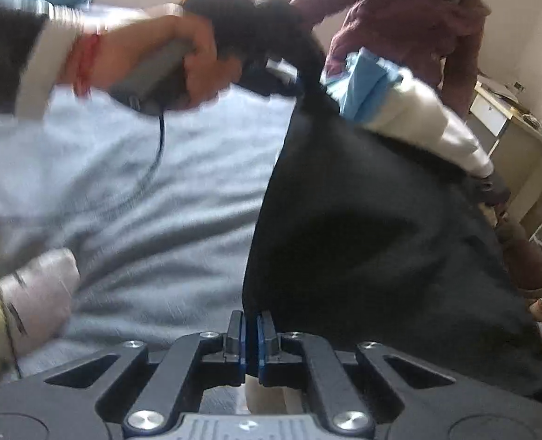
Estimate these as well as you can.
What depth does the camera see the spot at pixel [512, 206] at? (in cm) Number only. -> 126
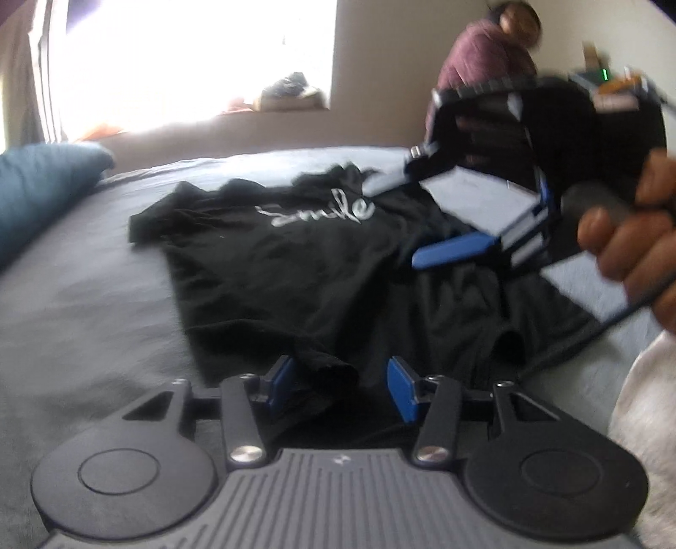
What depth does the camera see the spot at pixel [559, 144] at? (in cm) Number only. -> 12
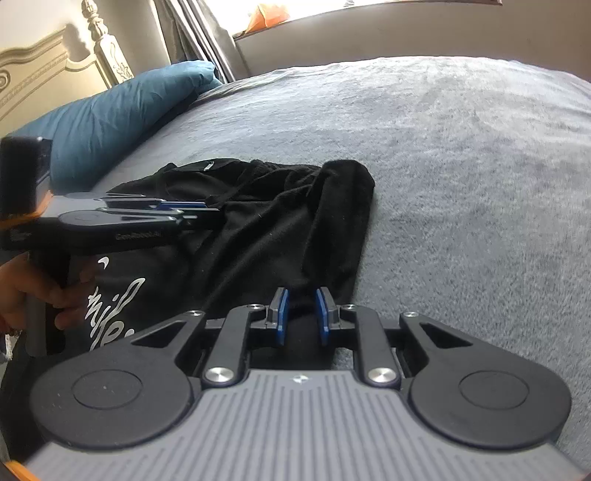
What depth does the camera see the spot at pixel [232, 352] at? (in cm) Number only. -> 7
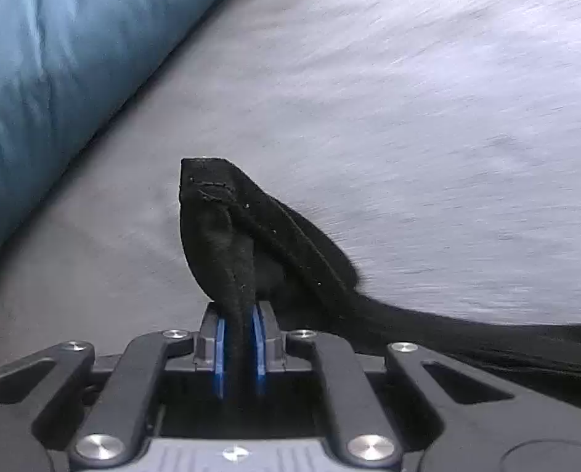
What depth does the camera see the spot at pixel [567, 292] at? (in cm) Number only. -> 24
